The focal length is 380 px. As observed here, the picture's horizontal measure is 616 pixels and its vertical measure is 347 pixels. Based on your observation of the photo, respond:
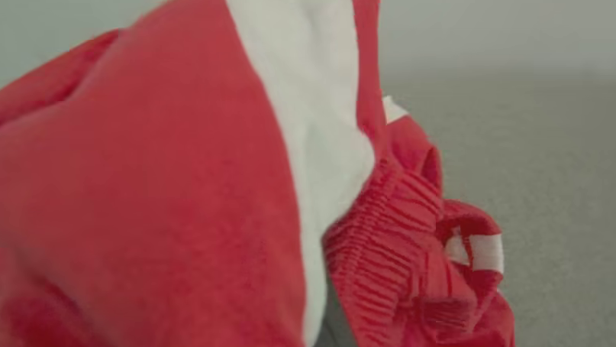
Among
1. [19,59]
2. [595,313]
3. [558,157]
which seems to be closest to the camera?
[595,313]

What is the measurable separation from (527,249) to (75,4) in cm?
38.9

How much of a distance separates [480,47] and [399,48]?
0.113 metres

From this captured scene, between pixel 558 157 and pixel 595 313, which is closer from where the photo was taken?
pixel 595 313

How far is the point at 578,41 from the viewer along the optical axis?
1.727 feet

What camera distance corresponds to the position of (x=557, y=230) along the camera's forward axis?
22.4 centimetres

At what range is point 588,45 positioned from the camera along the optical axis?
0.537 meters

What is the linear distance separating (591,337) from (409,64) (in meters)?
0.368

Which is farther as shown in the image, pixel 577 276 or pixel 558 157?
pixel 558 157

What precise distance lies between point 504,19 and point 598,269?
35.5cm

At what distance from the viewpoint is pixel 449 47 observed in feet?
1.559

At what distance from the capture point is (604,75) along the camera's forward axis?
23.36 inches

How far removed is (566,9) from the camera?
1.573ft

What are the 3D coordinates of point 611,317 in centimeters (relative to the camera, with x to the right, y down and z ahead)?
(15.4, 7.3, 18.6)

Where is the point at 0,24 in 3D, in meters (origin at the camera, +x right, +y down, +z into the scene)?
(-0.264, -0.128, 0.305)

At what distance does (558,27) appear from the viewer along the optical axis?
498 mm

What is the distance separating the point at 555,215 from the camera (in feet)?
0.762

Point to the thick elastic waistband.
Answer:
(381,234)
